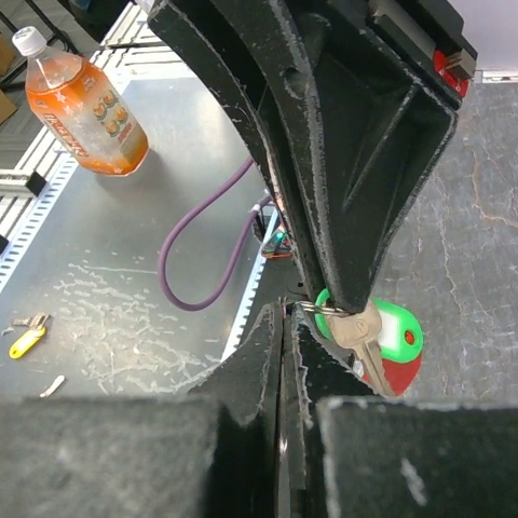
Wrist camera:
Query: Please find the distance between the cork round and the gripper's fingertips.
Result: This image doesn't seem to have a cork round in it.
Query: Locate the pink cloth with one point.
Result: No pink cloth in view, so I can't say.
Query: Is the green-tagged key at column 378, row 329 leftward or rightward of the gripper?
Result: The lateral correction needed for the green-tagged key at column 378, row 329 is to the right.
